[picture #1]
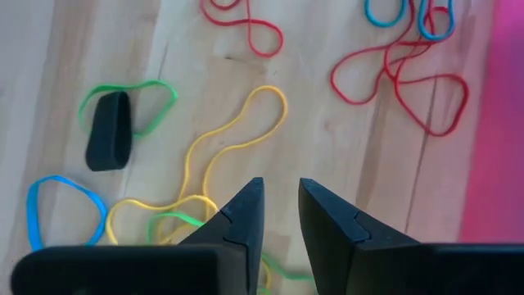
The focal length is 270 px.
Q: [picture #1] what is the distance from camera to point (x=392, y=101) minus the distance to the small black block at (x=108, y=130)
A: 3.2 cm
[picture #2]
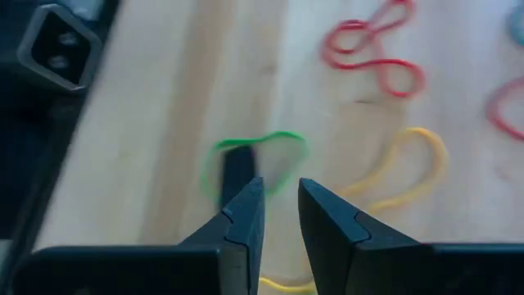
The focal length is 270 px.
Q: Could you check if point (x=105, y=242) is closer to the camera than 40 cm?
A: yes
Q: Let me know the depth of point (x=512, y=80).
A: 17.1 cm
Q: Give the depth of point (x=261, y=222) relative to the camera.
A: 8.2 cm
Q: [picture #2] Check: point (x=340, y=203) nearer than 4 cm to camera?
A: no
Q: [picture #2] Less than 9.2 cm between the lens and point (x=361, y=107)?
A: no
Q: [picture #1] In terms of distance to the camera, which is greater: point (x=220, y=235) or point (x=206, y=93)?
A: point (x=206, y=93)
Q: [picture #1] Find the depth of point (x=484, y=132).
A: 21.1 cm
